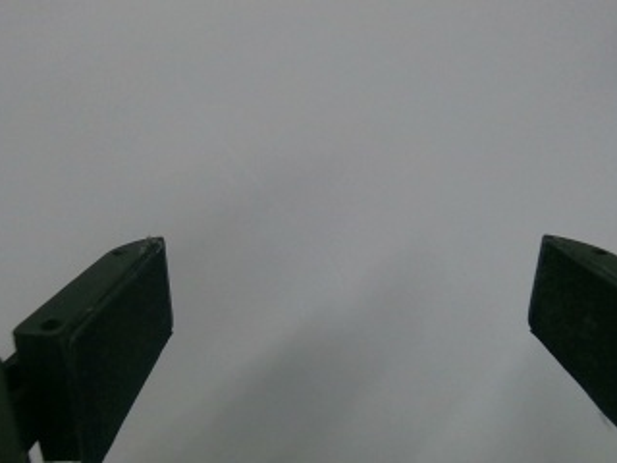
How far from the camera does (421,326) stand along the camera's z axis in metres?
0.147

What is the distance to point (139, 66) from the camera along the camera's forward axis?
245mm

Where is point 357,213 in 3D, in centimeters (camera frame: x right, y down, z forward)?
(2.1, -0.8, 17.7)

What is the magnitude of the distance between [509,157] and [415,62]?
0.084m

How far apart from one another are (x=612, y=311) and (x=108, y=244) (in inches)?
6.55

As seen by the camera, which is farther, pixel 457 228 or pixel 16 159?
pixel 16 159

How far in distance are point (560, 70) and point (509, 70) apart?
28 mm

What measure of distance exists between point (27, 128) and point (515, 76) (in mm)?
263

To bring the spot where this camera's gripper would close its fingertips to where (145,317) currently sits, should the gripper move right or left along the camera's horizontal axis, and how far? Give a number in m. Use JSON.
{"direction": "left", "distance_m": 0.041}

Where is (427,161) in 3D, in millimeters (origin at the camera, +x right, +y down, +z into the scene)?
(55, -33, 195)

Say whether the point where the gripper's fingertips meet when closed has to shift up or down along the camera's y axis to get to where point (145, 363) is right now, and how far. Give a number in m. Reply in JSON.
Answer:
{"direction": "down", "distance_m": 0.019}

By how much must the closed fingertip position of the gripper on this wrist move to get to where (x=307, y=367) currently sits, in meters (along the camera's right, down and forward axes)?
(-0.009, 0.038, 0.026)

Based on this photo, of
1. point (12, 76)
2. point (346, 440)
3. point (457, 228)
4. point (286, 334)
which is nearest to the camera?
point (346, 440)

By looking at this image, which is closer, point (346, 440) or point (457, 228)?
point (346, 440)

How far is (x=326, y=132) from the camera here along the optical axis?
207 mm

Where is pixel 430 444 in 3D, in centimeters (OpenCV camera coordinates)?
(3.7, 6.4, 12.5)

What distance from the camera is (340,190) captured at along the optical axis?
0.607 ft

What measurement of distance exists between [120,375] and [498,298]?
12.9 centimetres

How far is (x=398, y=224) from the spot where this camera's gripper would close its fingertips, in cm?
6.7

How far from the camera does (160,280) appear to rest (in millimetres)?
90

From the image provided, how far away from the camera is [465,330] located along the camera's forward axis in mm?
146

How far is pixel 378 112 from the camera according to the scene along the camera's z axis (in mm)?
216

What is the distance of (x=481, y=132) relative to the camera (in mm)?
206

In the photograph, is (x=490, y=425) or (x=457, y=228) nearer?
(x=490, y=425)

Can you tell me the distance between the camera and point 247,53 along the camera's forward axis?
0.823 feet

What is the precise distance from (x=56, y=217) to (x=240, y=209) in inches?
3.13

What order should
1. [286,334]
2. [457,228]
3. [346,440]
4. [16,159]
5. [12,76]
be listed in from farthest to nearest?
1. [12,76]
2. [16,159]
3. [457,228]
4. [286,334]
5. [346,440]
